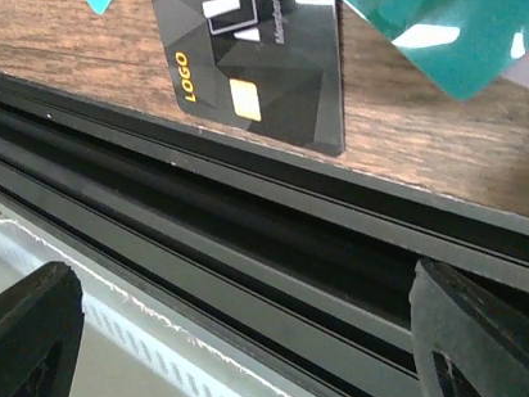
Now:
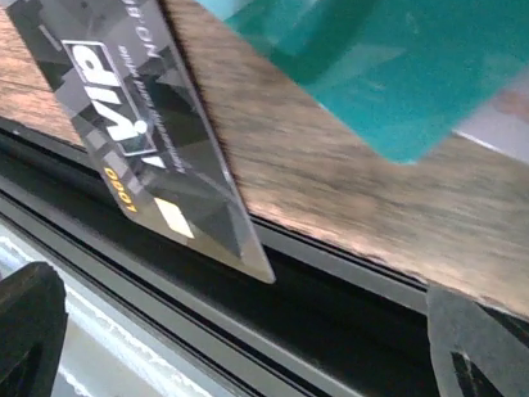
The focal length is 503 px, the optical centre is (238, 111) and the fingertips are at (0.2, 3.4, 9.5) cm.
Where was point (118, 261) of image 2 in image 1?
[150, 225]
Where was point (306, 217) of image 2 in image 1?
[366, 158]
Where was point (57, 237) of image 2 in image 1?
[80, 210]
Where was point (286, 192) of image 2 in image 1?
[355, 137]
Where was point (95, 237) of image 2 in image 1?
[133, 203]
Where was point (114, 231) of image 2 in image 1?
[152, 199]
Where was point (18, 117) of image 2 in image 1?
[86, 90]
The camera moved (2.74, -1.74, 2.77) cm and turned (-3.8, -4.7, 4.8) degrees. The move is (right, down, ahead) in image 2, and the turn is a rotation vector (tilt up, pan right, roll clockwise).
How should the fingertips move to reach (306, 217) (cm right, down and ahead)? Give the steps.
Same point in image 1: (366, 158)
Lens distortion: small
With the camera's turn undone = (366, 158) rotated by (3.8, 4.7, -4.8) degrees = (413, 112)
Parallax in x = 413 - 306 = 107 px
Pixels from centre = 413 - 238 = 175 px
Depth = (focal length * move right - pixels from centre * move ahead) / parallax = (503 * 2.74 - 175 * 2.77) / 107 = (1378.22 - 484.75) / 107 = 893.47 / 107 = 8.4 cm
Right of the camera = (x - centre x) * depth / focal length = (306 - 238) * 8.4 / 503 = 1.1 cm
Down from the camera = (y - centre y) * depth / focal length = (217 - 111) * 8.4 / 503 = 1.8 cm
Offset = (right, down, depth) - fingertips = (1.1, 1.8, 8.4) - (0.2, 3.4, 9.5) = (0.9, -1.6, -1.1) cm
Between the fingers? no
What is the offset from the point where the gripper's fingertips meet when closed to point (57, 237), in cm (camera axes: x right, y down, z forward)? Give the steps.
Same point in image 1: (80, 210)
Lens distortion: small
With the camera's turn undone = (80, 210) rotated by (3.8, 4.7, -4.8) degrees = (133, 185)
Parallax in x = 133 - 57 = 76 px
Pixels from centre = 133 - 238 = -105 px
Depth = (focal length * move right - pixels from centre * move ahead) / parallax = (503 * 2.74 - (-105) * 2.77) / 76 = (1378.22 - (-290.85)) / 76 = 1669.07 / 76 = 22.0 cm
Right of the camera = (x - centre x) * depth / focal length = (57 - 238) * 22.0 / 503 = -7.9 cm
Down from the camera = (y - centre y) * depth / focal length = (237 - 111) * 22.0 / 503 = 5.5 cm
Offset = (right, down, depth) - fingertips = (-7.9, 5.5, 22.0) - (0.2, 3.4, 9.5) = (-8.1, 2.1, 12.5) cm
Between the fingers? no
